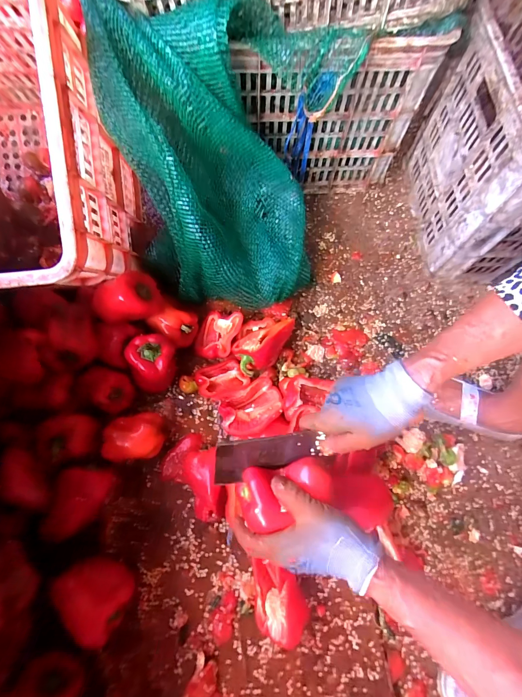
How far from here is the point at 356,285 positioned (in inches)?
26.11

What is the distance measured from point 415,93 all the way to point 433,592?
69.9 cm

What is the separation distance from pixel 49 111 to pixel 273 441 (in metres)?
0.436

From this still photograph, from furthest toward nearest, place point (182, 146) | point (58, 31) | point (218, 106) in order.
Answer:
point (182, 146) > point (218, 106) > point (58, 31)

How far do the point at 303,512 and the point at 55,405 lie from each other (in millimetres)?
401

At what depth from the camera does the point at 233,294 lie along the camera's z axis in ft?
1.842

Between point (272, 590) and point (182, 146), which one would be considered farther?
point (182, 146)

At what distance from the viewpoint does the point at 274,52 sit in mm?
444

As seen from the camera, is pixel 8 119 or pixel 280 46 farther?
pixel 8 119

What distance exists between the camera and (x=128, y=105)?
41.2 cm

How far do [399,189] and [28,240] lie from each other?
78.1 centimetres

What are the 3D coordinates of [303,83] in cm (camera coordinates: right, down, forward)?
(6.3, -39.0, 46.9)

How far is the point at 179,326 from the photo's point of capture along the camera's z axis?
22.07 inches

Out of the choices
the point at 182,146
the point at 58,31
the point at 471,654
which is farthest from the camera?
the point at 182,146

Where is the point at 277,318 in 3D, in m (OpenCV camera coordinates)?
(0.033, -0.060, 0.628)

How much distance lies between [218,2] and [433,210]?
1.608ft

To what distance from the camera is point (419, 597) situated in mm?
287

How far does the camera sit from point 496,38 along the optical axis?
442mm

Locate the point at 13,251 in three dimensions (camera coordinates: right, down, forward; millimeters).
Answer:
(-438, -172, 561)

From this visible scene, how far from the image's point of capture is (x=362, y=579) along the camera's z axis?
0.300 m

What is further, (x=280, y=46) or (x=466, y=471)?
(x=466, y=471)

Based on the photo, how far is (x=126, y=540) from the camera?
0.494m

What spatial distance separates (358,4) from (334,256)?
37.4cm
